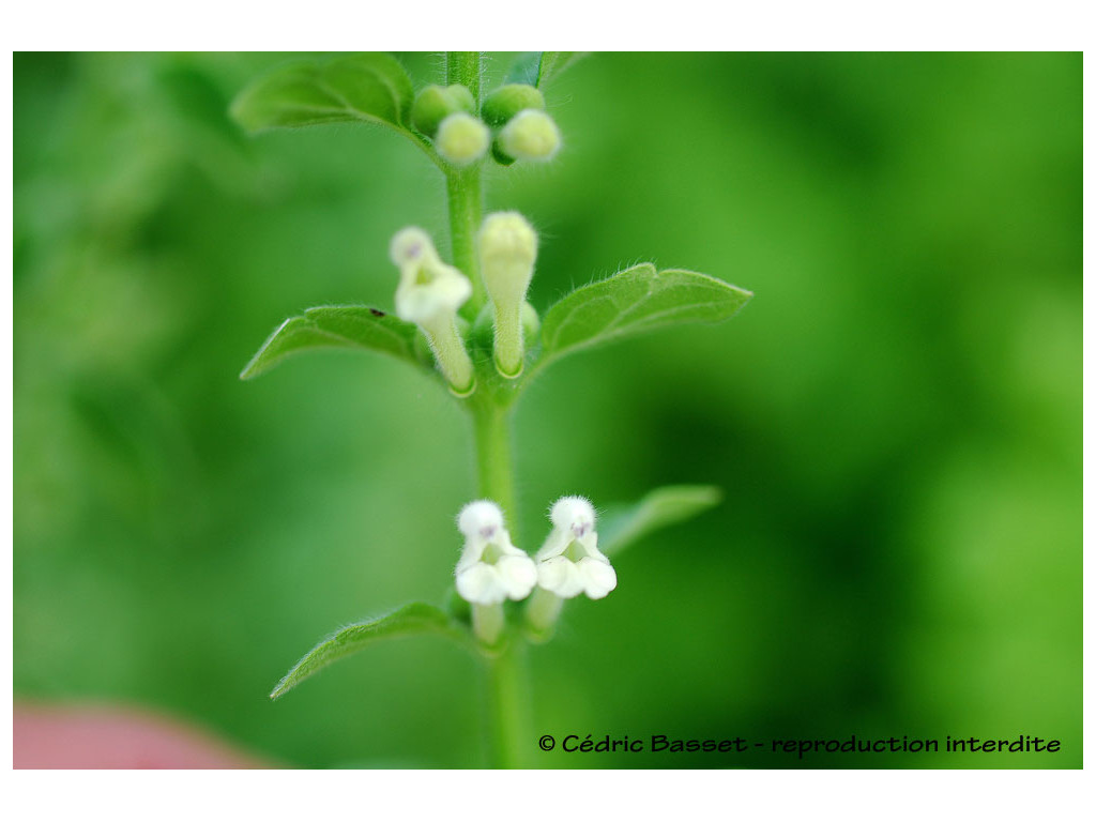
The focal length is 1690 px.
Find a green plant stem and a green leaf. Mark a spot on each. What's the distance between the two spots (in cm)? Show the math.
Green plant stem: at (489, 441), depth: about 12.9 cm
Green leaf: at (635, 307), depth: about 12.5 cm
Gap across the image: about 1.5 cm
Depth gap = 12.9 - 12.5 = 0.4 cm
Total distance = sqrt(gap across the image^2 + depth gap^2) = sqrt(1.5^2 + 0.4^2) = 1.6 cm
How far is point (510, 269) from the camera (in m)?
0.12
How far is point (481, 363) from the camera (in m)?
0.13
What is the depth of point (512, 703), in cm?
13.3
